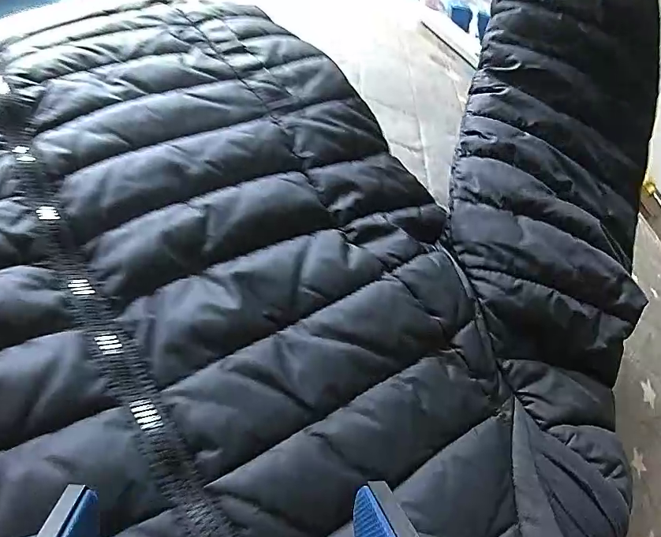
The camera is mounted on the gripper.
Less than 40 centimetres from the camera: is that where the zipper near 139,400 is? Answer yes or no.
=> yes
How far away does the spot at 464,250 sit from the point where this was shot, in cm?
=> 28.0 centimetres
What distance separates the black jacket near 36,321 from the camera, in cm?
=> 18.0 centimetres
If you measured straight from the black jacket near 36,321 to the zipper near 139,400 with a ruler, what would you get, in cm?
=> 5.8 centimetres
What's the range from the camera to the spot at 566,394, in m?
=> 0.241 metres
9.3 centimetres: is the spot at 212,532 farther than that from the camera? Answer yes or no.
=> yes
